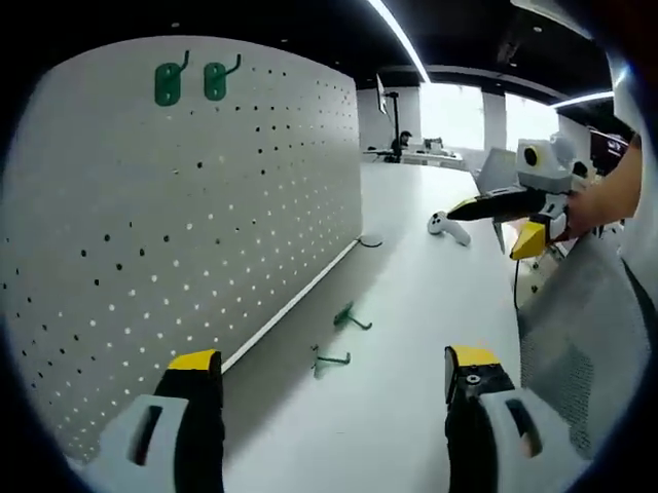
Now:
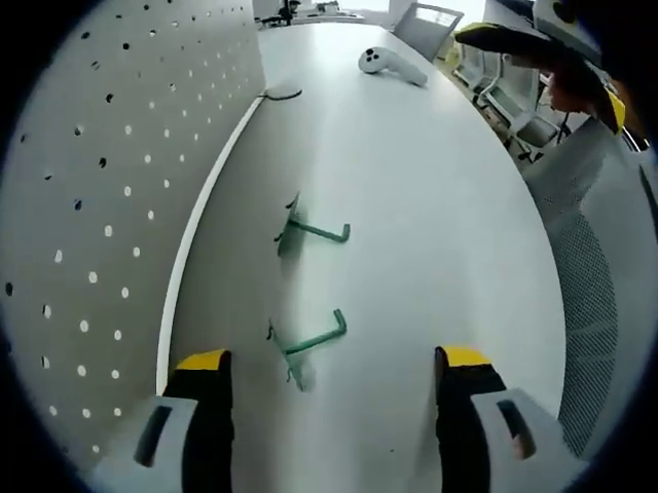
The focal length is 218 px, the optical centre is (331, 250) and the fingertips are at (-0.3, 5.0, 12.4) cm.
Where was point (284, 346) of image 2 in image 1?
[318, 355]
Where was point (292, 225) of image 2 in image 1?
[345, 315]
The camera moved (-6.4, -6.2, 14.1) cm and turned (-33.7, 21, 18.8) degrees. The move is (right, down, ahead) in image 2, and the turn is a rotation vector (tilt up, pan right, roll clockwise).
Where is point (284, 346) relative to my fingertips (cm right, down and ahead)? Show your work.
Match in image 1: (318, 355)
Lens distortion: too large to triangulate
Depth by eye ≈ 11.9 cm
Right of the camera ≈ -2.8 cm
Down from the camera ≈ 5.7 cm
Offset = (right, down, depth) - fingertips = (-2.8, 5.7, 11.9) - (-0.3, 5.0, 12.4) = (-2.5, 0.7, -0.5) cm
Between the fingers? maybe
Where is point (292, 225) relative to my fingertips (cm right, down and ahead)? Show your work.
Match in image 1: (345, 315)
Lens distortion: too large to triangulate
Depth by eye ≈ 14.9 cm
Right of the camera = (x - centre x) × depth / focal length = (292 - 331) × 14.9 / 218 = -2.7 cm
Down from the camera = (y - centre y) × depth / focal length = (225 - 250) × 14.9 / 218 = -1.7 cm
Offset = (right, down, depth) - fingertips = (-2.7, -1.7, 14.9) - (-0.3, 5.0, 12.4) = (-2.4, -6.7, 2.5) cm
Between the fingers? no
